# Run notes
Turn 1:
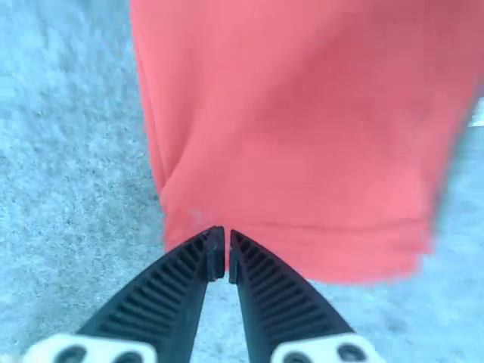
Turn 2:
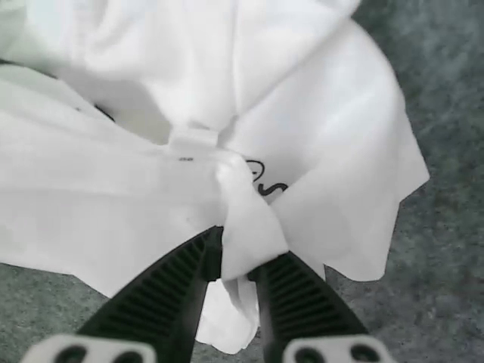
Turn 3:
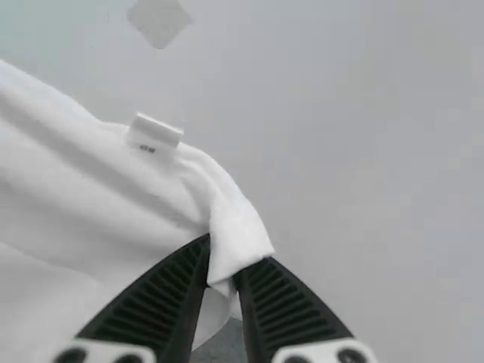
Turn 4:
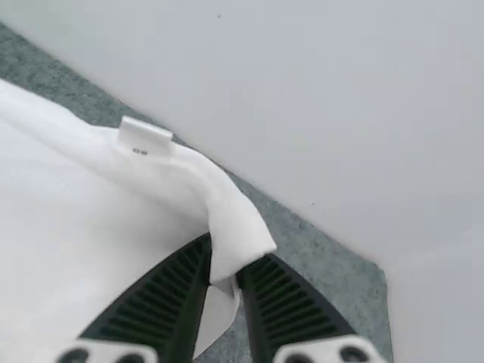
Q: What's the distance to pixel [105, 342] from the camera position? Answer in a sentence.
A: Pixel [105, 342] sits 7.5 centimeters from the camera.
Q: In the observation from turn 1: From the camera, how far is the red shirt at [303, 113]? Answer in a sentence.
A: The depth of the red shirt at [303, 113] is 17.9 centimeters.
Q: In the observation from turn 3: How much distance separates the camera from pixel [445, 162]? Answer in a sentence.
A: Measured from the camera, pixel [445, 162] is 40.0 centimeters away.
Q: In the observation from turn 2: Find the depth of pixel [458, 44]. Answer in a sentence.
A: The distance between the camera and pixel [458, 44] comes out to 11.1 centimeters.
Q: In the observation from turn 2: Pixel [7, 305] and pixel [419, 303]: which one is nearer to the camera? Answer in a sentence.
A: Between pixel [7, 305] and pixel [419, 303], the one more in the foreground is pixel [419, 303].
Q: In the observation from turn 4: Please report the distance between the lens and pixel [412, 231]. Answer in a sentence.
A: Measured from the camera, pixel [412, 231] is 45.9 centimeters away.
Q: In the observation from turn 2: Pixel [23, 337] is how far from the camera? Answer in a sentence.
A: Looking through the camera, pixel [23, 337] is about 21.4 centimeters away.
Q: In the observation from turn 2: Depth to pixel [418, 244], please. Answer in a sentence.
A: Along the camera's viewing axis, pixel [418, 244] is 15.4 centimeters out.
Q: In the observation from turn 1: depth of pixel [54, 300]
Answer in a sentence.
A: Pixel [54, 300] appears at a camera distance of 23.2 centimeters.
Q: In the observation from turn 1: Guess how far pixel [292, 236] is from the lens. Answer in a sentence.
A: The camera is separated from pixel [292, 236] by 20.8 centimeters.
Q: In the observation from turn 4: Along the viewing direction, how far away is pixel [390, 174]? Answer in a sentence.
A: The distance between the lens and pixel [390, 174] is 38.1 centimeters.
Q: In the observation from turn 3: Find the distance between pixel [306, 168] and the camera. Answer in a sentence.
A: Along the camera's viewing axis, pixel [306, 168] is 41.8 centimeters out.
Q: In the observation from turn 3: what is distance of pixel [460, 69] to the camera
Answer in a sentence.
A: The camera sees pixel [460, 69] at a depth of 39.8 centimeters.
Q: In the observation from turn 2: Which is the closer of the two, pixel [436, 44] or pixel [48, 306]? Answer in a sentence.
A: In the comparison between pixel [436, 44] and pixel [48, 306], the closer to the camera is pixel [436, 44].
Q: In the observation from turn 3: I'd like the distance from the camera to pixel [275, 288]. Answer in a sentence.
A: Pixel [275, 288] is at a depth of 10.0 centimeters.
